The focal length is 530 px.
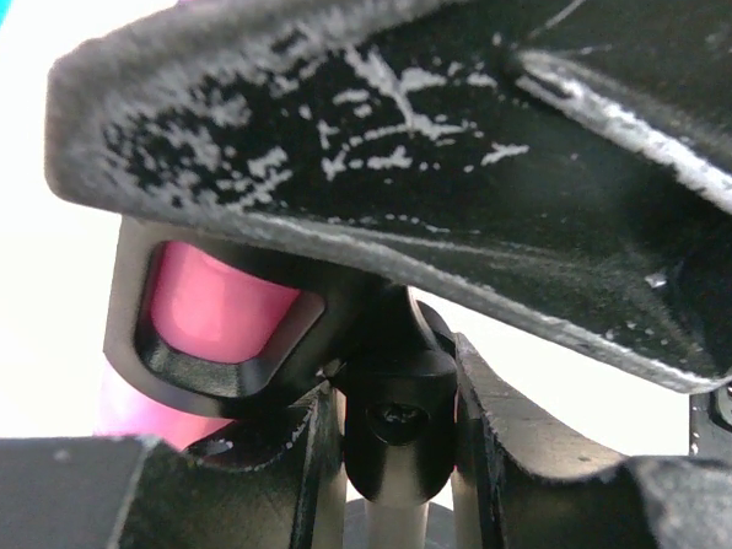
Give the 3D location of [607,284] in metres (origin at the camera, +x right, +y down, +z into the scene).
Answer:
(0.031, 0.001, 0.066)

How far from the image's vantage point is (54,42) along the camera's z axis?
1.095 feet

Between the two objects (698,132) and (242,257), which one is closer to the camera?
(698,132)

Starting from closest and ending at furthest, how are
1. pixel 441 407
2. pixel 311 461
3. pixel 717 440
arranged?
pixel 311 461 → pixel 441 407 → pixel 717 440

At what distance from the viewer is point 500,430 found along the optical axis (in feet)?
0.270

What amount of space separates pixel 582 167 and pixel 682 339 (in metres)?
0.033

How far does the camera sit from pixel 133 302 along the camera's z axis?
0.270ft

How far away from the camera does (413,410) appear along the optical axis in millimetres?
97

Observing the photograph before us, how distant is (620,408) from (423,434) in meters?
0.283

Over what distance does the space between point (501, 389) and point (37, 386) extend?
0.211m

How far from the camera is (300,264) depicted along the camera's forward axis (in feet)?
0.246

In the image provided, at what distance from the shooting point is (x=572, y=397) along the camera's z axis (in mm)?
322

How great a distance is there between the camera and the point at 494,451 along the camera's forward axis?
74 mm

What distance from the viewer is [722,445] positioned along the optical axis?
13.32 inches

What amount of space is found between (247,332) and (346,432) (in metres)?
0.035

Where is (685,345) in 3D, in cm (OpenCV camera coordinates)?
(4.3, 1.0, 6.8)

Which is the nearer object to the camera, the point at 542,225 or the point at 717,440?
the point at 542,225

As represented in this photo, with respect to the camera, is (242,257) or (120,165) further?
(242,257)

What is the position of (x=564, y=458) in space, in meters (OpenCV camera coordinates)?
(0.026, 0.025, 0.069)

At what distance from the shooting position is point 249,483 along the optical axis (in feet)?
0.139

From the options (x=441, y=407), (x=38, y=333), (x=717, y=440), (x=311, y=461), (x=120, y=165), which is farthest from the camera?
(x=717, y=440)

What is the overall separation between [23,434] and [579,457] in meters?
0.237

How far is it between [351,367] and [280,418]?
0.050 ft
